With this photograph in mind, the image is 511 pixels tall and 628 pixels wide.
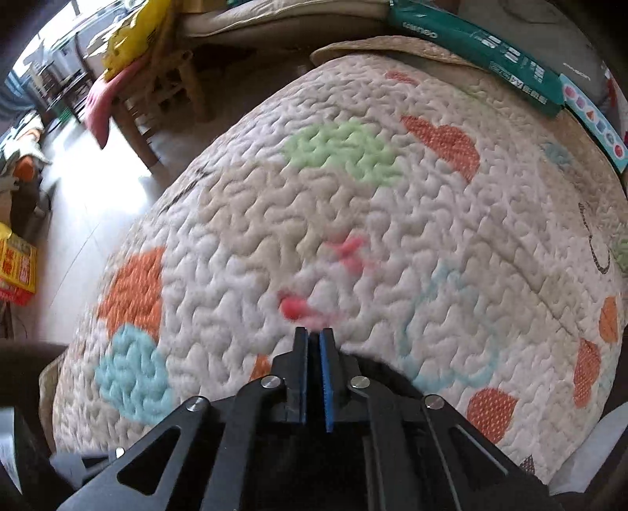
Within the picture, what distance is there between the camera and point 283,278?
15.8 centimetres

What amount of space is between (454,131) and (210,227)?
264 mm

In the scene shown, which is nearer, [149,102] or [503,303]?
[503,303]

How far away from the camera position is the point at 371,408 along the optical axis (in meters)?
0.065

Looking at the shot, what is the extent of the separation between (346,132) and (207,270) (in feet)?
0.558

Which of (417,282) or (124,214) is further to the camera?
(124,214)

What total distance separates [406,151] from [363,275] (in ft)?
0.412

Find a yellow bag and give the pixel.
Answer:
(130, 35)

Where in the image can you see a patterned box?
[596, 125]

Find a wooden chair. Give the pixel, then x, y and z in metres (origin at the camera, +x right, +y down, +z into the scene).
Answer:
[165, 98], at (-0.448, -0.531, 0.499)

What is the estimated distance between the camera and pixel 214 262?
0.163 metres

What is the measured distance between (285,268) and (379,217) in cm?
7.8

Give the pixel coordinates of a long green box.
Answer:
(490, 51)

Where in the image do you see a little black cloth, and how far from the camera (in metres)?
(390, 373), 0.132 metres

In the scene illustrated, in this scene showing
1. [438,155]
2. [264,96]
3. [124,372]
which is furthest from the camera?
[264,96]

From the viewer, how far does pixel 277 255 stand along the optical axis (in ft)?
0.532

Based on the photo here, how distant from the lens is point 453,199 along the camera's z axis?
17.6 cm

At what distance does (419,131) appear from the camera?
194mm

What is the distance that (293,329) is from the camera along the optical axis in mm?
151

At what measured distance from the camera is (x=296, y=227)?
168 mm

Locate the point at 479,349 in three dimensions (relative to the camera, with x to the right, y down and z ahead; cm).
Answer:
(13.3, 6.2, 14.8)

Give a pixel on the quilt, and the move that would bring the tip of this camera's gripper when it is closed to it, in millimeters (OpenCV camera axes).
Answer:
(392,219), offset (61, -75, 42)

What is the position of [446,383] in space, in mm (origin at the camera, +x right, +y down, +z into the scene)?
(100, 83, 143)
